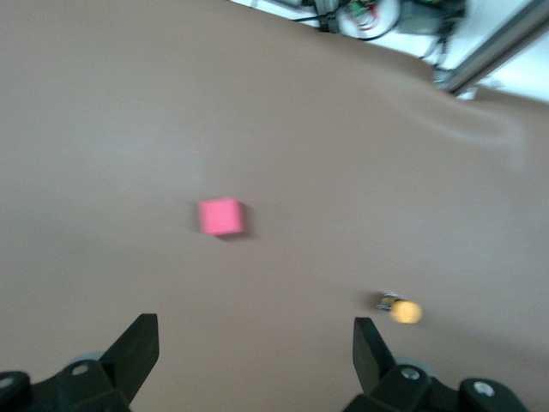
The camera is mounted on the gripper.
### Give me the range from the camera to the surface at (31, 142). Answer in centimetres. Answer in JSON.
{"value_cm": 66.5}

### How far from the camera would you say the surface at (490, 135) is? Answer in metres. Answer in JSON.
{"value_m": 0.650}

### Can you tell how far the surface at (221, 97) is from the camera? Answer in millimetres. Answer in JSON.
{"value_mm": 662}

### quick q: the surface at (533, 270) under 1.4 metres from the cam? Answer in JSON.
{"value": true}

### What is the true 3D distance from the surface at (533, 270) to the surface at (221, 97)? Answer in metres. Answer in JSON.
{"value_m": 0.696}

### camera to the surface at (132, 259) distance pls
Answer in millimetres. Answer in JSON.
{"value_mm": 651}

